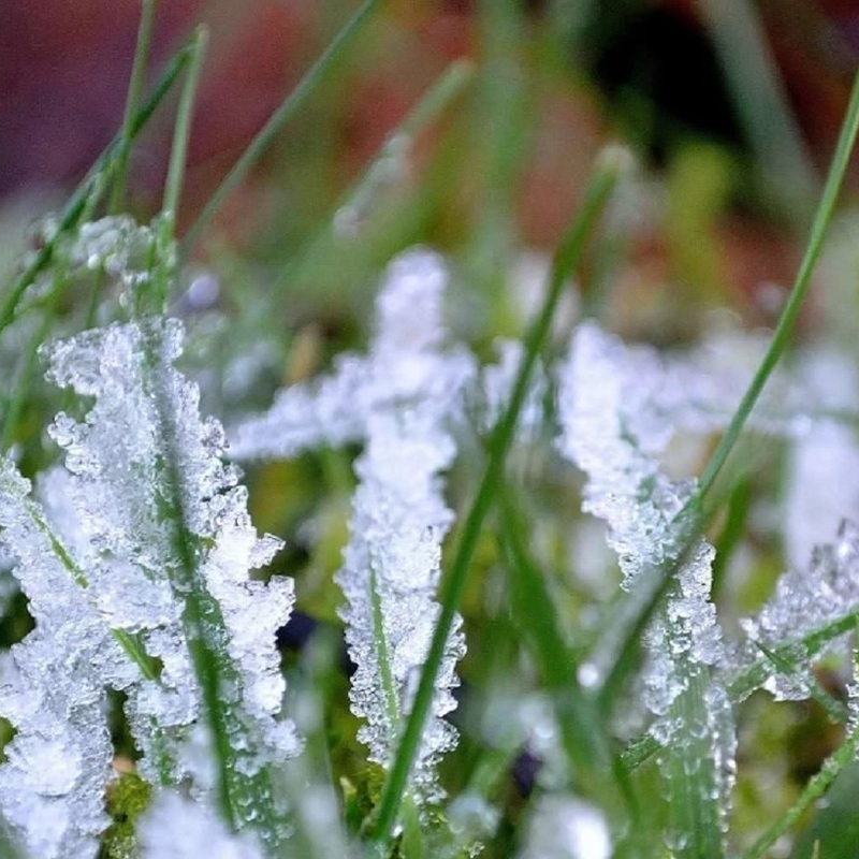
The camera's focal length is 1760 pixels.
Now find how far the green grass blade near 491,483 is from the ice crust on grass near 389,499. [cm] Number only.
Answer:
2.1
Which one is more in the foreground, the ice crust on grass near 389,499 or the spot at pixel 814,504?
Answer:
ice crust on grass near 389,499
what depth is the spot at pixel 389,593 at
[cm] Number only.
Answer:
9.7
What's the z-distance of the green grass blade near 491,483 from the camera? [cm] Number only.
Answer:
8.7
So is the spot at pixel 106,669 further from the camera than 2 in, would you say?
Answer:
Yes
